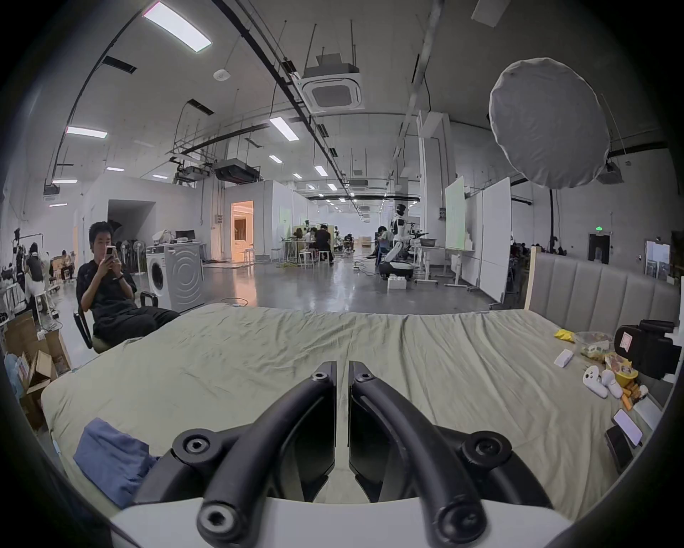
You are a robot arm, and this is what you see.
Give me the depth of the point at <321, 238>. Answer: About 227.4 in
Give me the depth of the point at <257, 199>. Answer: About 262.3 in
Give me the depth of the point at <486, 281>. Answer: About 108.8 in
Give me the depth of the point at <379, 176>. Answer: About 292.5 in
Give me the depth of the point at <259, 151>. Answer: About 249.2 in
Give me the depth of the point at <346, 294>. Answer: About 127.3 in
